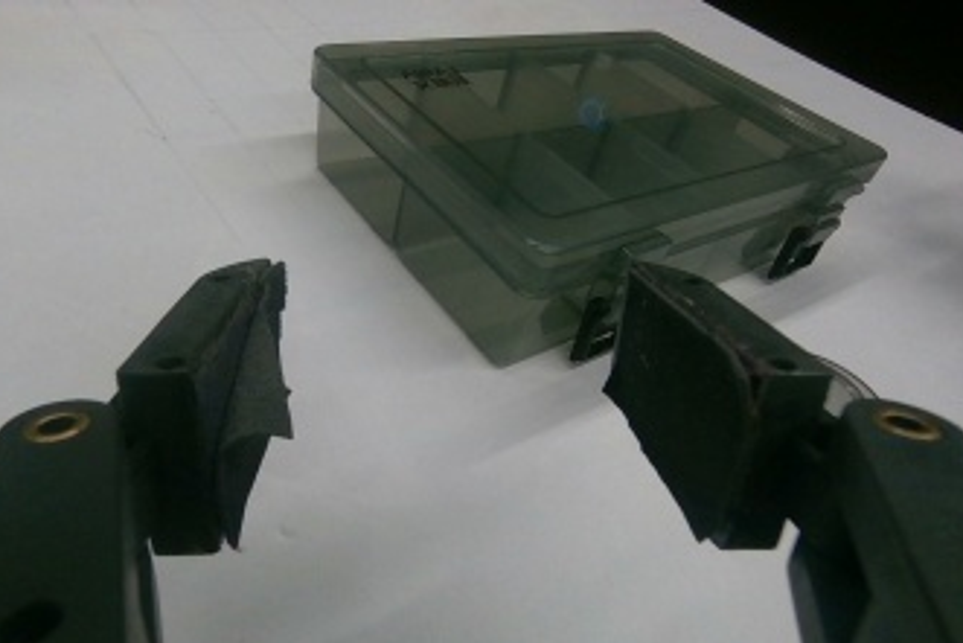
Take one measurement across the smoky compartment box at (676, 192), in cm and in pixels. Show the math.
True span ≈ 19.8 cm
Edges: (356, 207), (862, 184)
Span in the image = √((862 - 356)² + (207 - 184)²) = 507 px
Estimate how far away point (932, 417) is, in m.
0.072
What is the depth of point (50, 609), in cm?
5.2
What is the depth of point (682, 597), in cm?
15.6
